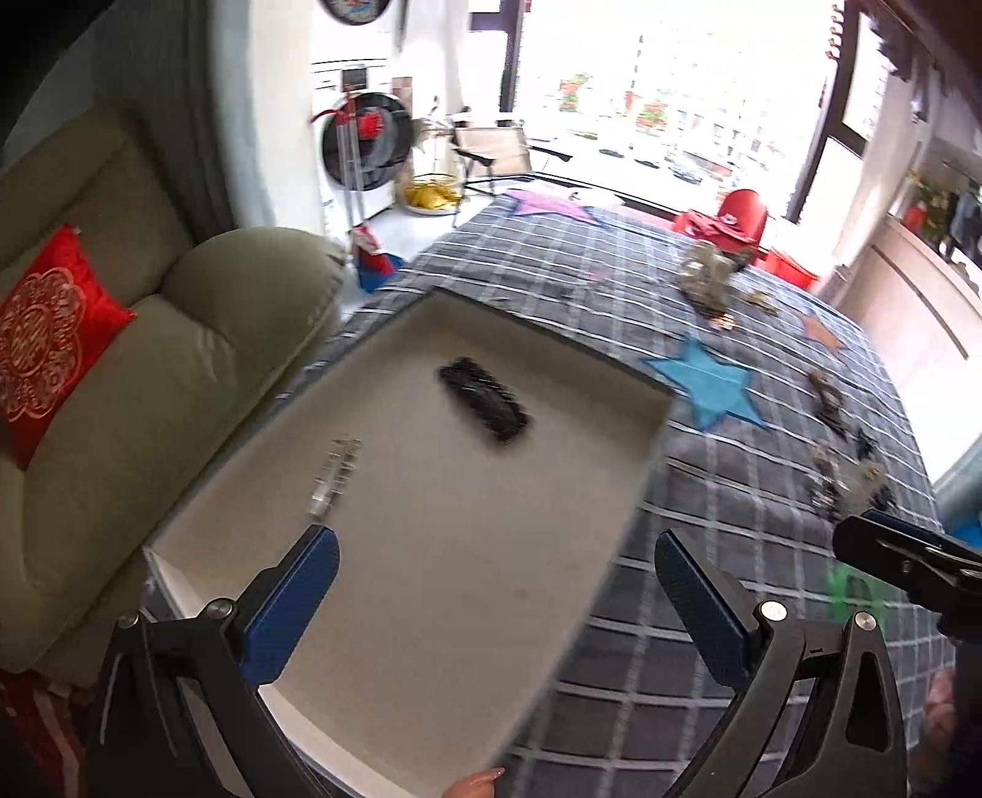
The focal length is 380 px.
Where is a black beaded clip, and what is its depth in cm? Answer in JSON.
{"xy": [485, 399], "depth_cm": 25.2}
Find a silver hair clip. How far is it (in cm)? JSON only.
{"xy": [335, 470], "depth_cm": 21.4}
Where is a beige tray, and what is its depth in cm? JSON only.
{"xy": [430, 614], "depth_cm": 17.2}
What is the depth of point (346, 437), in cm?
23.3
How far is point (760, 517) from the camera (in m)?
0.221
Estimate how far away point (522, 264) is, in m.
0.398
